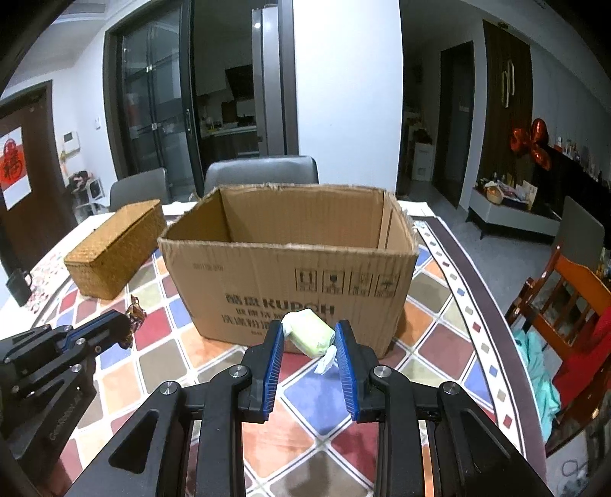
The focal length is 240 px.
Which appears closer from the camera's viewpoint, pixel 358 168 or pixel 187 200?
pixel 358 168

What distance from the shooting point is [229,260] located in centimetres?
18.1

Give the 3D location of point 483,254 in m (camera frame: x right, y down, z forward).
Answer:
(1.474, -0.073, 1.601)

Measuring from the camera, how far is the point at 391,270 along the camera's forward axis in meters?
0.163

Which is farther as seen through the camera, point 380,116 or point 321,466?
point 380,116

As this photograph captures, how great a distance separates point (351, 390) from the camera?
0.071m

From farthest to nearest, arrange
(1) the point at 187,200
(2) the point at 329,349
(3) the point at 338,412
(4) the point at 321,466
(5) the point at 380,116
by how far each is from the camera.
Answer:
(1) the point at 187,200, (5) the point at 380,116, (3) the point at 338,412, (4) the point at 321,466, (2) the point at 329,349

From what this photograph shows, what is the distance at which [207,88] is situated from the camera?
8.387 feet

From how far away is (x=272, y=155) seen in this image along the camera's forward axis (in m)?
1.455

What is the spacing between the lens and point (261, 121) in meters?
1.358

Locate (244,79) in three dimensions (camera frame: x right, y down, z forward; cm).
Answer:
(-92.9, -265.3, 255.1)

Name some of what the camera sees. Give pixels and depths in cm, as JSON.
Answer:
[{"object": "multicoloured diamond-checked tablecloth", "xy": [317, 401], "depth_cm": 21.1}]

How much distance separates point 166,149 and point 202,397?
1875 millimetres

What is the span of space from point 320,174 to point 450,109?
2460 millimetres

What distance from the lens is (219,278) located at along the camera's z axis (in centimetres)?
19.6

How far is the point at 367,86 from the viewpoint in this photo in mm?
963

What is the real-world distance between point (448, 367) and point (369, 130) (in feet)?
4.088

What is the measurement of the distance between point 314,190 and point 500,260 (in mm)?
2071
